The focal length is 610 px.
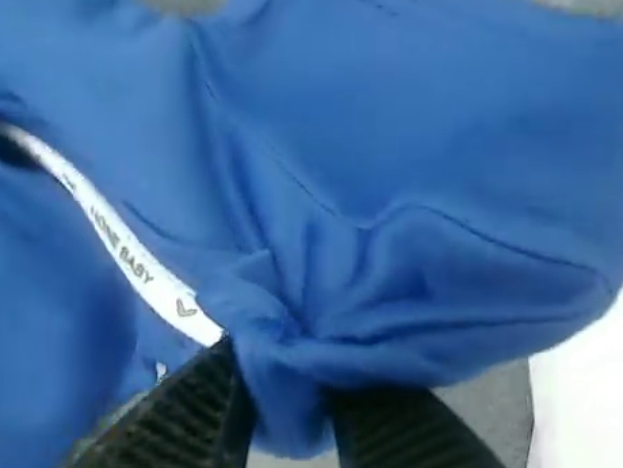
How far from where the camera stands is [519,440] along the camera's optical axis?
0.766 feet

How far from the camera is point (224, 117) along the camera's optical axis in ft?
0.54

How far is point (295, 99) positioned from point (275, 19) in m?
0.02

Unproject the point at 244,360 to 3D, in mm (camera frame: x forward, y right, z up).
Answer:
(119, -13, -25)

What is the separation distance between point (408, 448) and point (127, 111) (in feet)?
0.37

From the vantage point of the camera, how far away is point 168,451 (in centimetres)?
9.2

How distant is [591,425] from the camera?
0.21m

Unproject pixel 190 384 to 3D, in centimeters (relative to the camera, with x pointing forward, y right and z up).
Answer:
(10.9, -2.2, -2.7)

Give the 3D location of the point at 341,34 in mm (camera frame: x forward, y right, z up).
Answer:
(165, 8, 53)

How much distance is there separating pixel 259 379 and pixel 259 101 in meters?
0.08

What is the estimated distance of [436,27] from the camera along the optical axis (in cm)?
16.5

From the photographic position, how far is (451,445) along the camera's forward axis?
95 mm

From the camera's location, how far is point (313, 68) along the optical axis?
0.17 meters

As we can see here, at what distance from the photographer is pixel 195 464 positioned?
90mm

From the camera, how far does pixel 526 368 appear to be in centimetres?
21.9
